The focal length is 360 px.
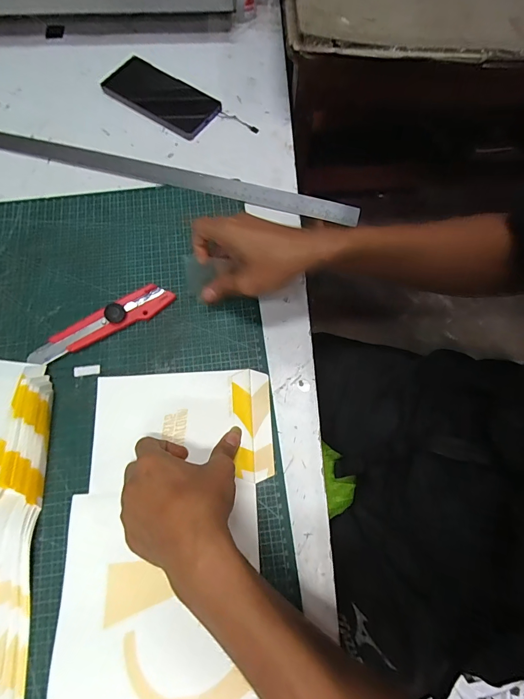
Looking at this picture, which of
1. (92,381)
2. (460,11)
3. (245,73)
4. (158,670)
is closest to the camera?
(158,670)

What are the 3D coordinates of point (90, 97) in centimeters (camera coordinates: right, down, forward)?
(-25.8, -38.0, 54.3)

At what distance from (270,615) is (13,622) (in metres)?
0.235

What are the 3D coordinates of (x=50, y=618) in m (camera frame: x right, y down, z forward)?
(-0.183, 0.233, 0.312)

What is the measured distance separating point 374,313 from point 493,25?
0.718m

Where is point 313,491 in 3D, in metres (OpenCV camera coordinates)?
(0.050, 0.138, 0.349)

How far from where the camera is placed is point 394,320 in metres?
1.102

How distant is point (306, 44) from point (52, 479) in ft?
1.811

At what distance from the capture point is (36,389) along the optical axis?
360 mm

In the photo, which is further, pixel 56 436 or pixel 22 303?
pixel 22 303

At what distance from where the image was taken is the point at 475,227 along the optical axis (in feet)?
1.145

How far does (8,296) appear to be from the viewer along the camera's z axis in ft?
1.381

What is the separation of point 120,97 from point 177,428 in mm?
498

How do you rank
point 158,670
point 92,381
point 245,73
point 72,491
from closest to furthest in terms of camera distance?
point 158,670 < point 72,491 < point 92,381 < point 245,73

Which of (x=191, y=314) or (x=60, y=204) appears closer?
(x=191, y=314)

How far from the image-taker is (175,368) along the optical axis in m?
0.386

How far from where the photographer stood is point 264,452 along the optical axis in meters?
0.356

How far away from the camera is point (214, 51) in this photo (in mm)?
559

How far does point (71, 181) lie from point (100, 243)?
0.376 feet

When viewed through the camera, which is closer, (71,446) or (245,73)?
(71,446)

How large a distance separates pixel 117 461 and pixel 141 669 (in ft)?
0.548

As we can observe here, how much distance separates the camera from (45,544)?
1.082 ft

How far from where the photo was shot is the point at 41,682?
0.970 feet
